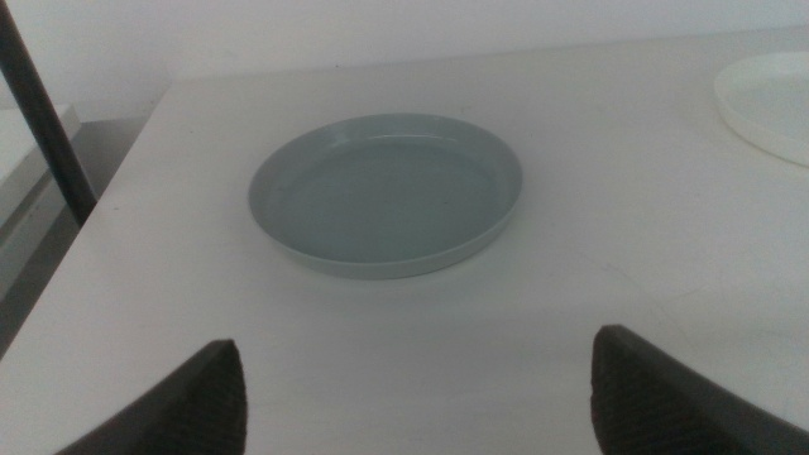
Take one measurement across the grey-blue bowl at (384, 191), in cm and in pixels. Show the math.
True size ≈ 18.2 cm
Edge pixels: (249, 196), (518, 196)
Apparent size = 518 − 249 = 269 px
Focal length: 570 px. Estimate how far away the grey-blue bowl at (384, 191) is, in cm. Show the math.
Depth = focal length × true size / apparent size = 570 × 18.2 / 269 = 38.6 cm
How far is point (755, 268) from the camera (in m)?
0.32
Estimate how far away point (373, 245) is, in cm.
35.9
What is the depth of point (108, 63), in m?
0.59
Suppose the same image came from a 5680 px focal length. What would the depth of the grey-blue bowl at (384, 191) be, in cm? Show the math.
Depth = focal length × true size / apparent size = 5680 × 18.2 / 269 = 384.3 cm
